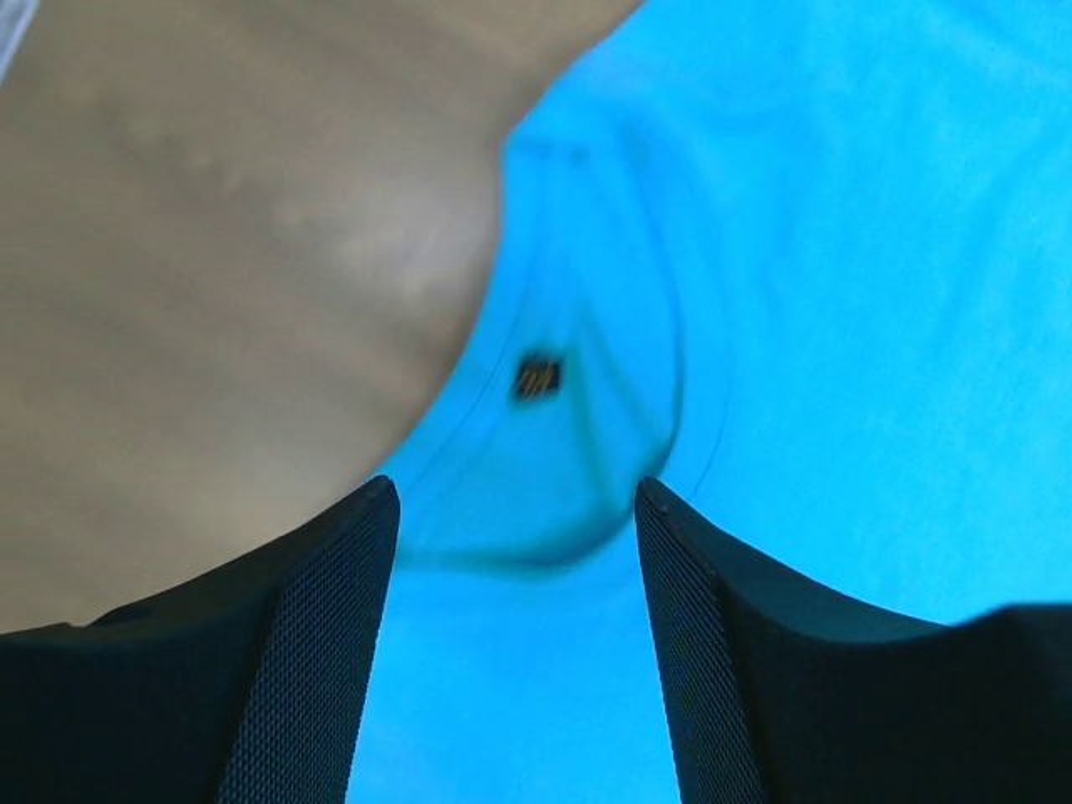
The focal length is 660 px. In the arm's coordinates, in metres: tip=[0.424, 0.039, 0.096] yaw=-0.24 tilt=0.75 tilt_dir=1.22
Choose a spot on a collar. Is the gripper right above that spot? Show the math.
Collar: at (578, 439)
Spot straight below the gripper: (498, 434)
Error right in the picture ≈ 0.028 m
Error up in the picture ≈ -0.002 m
Picture right, in the arm's axes = (cos(yaw), sin(yaw)) = (cos(-0.24), sin(-0.24)) = (0.971, -0.238)
Picture up, in the arm's axes = (-sin(yaw), cos(yaw)) = (0.238, 0.971)
Move = error right × picture right + error up × picture up = 0.028 × (0.971, -0.238) + (-0.002) × (0.238, 0.971) = (0.027, -0.009) m
Target = tip + move = (0.424, 0.039) + (0.027, -0.009) = (0.451, 0.030) m
Distance to move = √(0.027² + (-0.009)²) = 0.028 m
Lined up (within 0.02 m)? 0.028 ≥ 0.02, so no
